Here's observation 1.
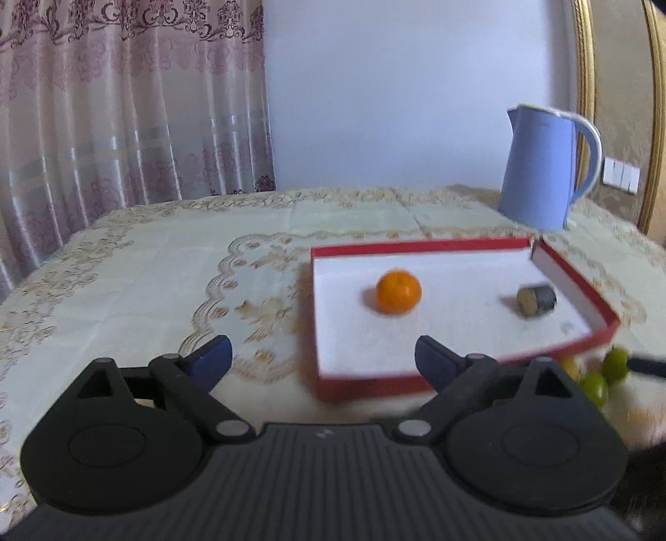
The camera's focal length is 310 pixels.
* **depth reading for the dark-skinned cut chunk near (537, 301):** 25.7 cm
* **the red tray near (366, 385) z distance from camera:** 19.7 cm
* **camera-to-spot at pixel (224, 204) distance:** 59.9 cm
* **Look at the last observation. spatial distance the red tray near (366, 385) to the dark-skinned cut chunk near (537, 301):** 20.0 cm
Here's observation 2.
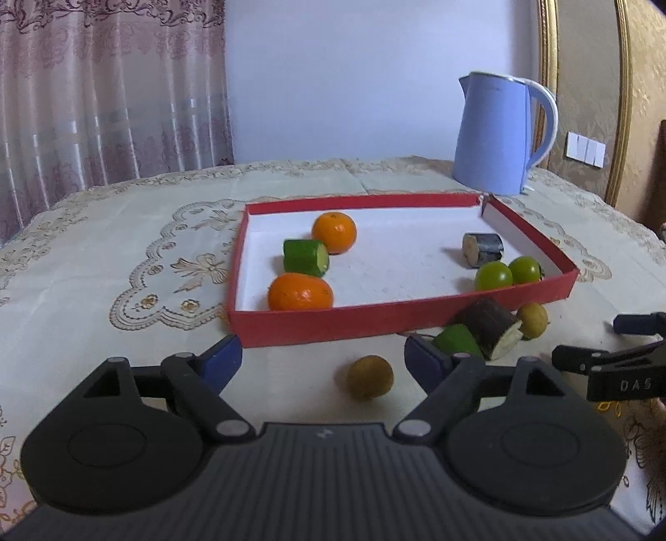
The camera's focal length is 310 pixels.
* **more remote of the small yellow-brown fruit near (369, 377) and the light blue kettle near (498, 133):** the light blue kettle
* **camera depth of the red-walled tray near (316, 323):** 19.7 cm
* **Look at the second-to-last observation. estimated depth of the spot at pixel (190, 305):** 31.6 cm
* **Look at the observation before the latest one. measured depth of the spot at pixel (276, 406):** 20.8 cm
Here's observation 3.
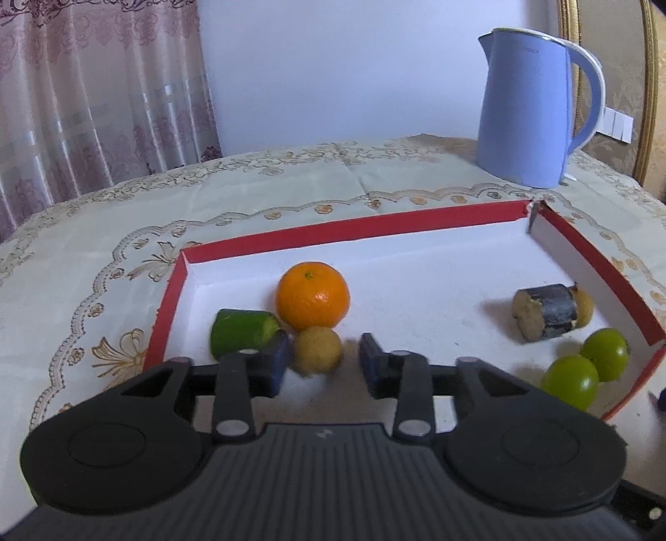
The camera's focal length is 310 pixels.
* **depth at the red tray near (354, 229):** 23.1 cm
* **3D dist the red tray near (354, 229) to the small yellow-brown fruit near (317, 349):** 11.0 cm
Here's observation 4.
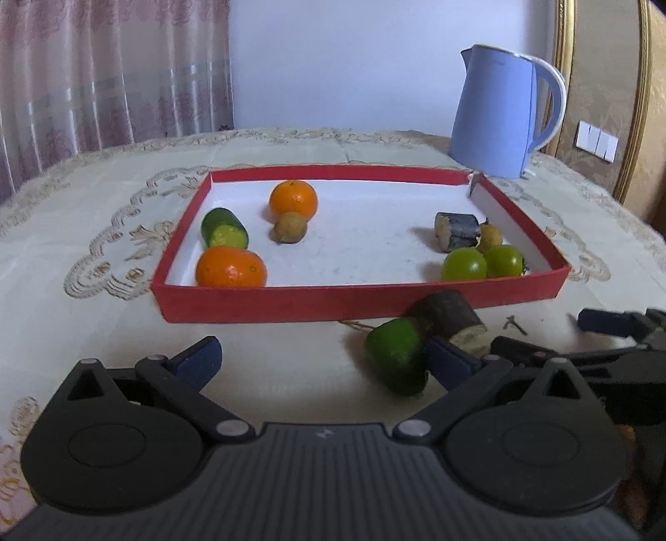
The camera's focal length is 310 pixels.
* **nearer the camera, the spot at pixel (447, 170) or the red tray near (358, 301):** the red tray near (358, 301)
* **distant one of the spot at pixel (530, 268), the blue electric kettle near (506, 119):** the blue electric kettle near (506, 119)
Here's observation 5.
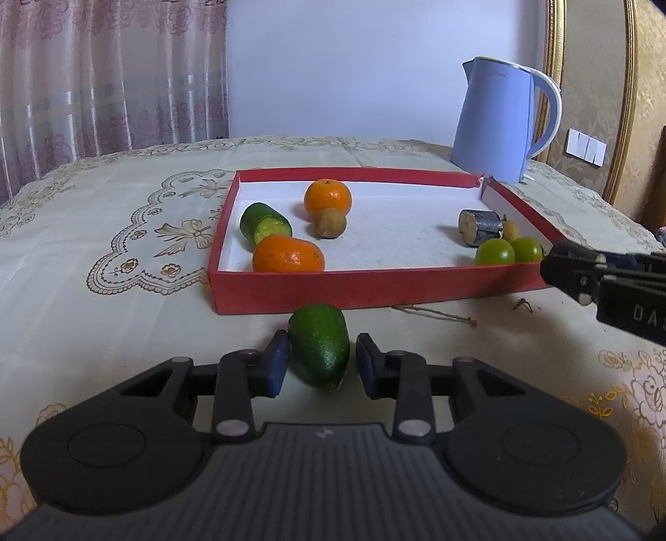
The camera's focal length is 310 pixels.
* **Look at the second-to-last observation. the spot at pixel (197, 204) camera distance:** 26.4 cm
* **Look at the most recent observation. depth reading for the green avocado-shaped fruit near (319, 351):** 13.7 cm
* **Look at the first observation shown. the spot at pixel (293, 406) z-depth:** 20.8 cm
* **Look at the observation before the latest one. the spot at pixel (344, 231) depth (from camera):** 27.9 cm
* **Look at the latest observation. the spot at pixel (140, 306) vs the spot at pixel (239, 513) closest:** the spot at pixel (239, 513)
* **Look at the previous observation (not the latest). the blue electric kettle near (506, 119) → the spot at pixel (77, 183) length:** 73.2 cm
